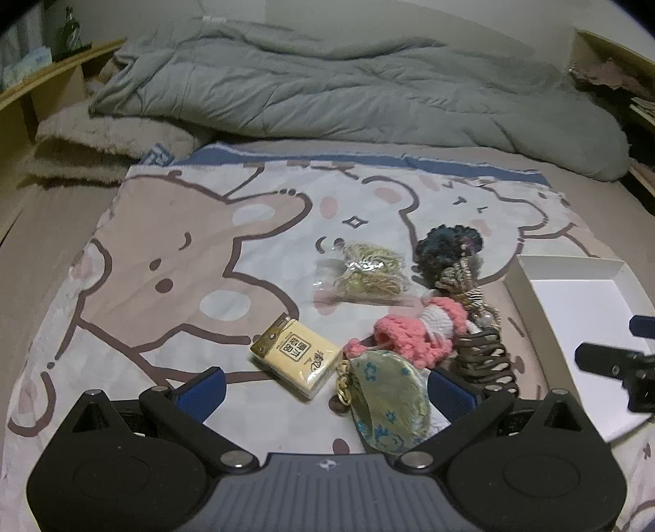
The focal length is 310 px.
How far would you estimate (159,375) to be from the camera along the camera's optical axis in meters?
0.281

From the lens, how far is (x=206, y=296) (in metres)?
0.349

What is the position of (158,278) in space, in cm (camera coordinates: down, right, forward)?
(-2.7, -22.3, 36.2)

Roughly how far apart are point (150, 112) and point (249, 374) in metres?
0.592

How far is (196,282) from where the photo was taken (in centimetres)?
36.3

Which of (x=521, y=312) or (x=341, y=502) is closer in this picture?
(x=341, y=502)

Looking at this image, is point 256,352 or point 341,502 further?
point 256,352

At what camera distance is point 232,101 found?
533mm

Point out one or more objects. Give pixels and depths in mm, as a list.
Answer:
- green floral pouch [388,403]: 220 mm
- fluffy beige blanket [107,139]: 450 mm
- grey duvet [327,82]: 626 mm
- yellow tissue pack [296,361]: 278 mm
- cartoon-bear blanket [172,229]: 420 mm

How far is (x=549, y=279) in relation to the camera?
1.283 feet

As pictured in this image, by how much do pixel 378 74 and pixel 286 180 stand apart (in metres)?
0.580

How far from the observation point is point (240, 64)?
583 millimetres

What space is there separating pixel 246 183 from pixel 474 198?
1.376ft

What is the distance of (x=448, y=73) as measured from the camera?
29.41 inches

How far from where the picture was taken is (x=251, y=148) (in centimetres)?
61.4

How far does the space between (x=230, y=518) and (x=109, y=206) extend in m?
0.628

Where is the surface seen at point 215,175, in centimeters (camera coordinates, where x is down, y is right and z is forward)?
(-21.7, -19.7, 48.3)

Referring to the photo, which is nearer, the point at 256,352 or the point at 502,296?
the point at 256,352
